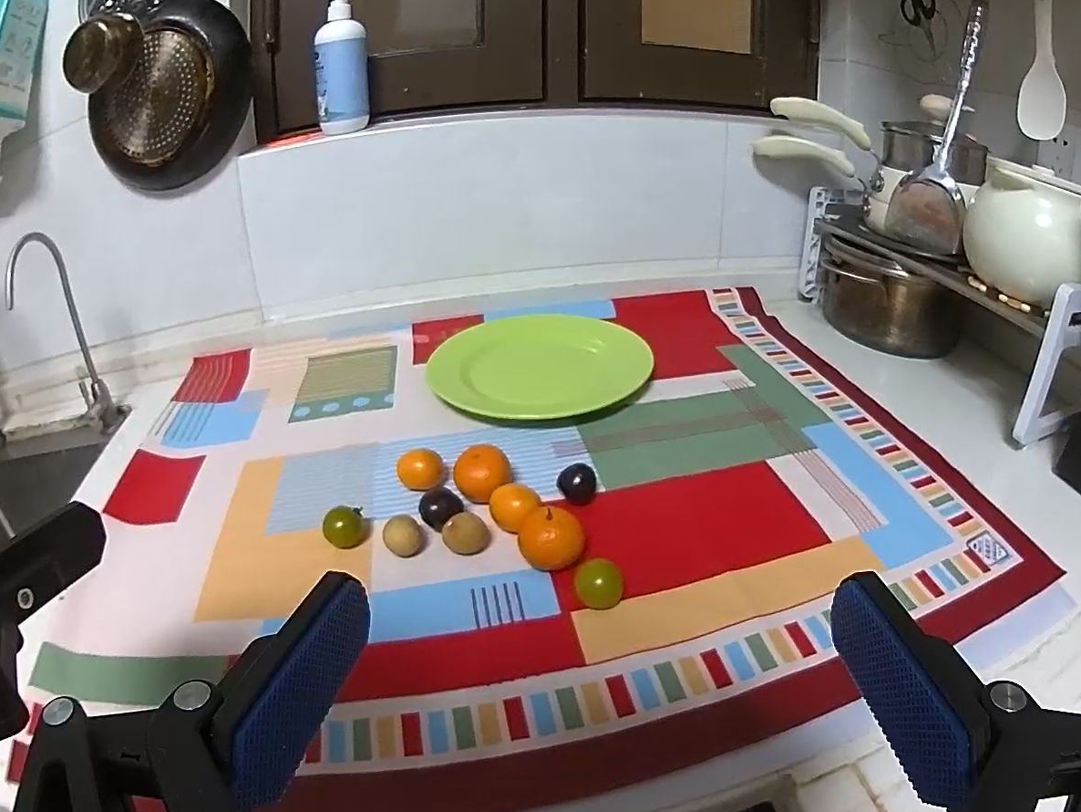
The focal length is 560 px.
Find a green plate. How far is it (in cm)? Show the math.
Location: (519, 367)
Edges: (426, 368), (652, 368)
Size in the image = 652 - 426 = 226 px
Real size ≈ 22.1 cm
Distance = focal length · real size / size in the image = 560 · 22.1 / 226 = 54.8 cm
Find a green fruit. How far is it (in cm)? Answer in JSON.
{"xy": [594, 580], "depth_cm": 30.5}
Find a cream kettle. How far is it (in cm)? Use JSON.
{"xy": [1030, 234], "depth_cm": 38.4}
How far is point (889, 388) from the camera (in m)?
0.548
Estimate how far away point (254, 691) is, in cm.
6.4
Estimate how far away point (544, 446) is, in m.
0.453
